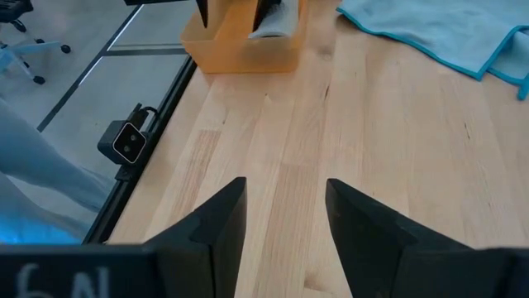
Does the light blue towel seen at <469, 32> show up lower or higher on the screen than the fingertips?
Higher
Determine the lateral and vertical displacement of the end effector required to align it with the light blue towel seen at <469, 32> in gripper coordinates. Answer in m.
Right by 0.277 m, up by 0.079 m
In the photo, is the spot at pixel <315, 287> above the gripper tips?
No
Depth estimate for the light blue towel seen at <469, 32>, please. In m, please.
0.375 m
